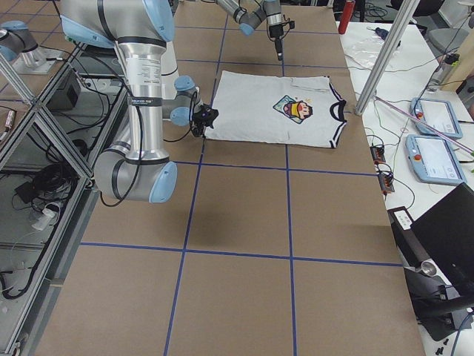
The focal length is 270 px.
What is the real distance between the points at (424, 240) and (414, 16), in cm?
81.5
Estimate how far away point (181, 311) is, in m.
0.906
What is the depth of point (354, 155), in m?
1.285
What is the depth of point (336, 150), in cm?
130.3
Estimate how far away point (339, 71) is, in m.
1.653
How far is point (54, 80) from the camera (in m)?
1.680
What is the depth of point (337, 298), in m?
0.927
